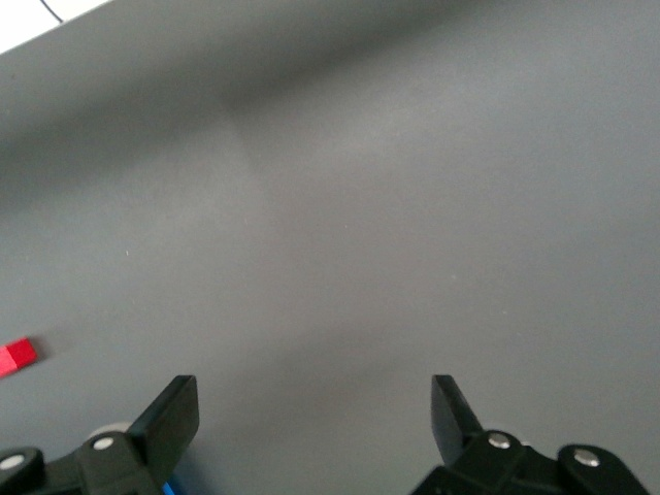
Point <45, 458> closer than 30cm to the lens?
No
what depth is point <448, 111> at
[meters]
0.521
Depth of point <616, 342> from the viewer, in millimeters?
550
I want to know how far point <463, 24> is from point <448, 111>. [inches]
4.4
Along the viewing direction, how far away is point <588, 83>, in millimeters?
510
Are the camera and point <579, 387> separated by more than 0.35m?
Yes
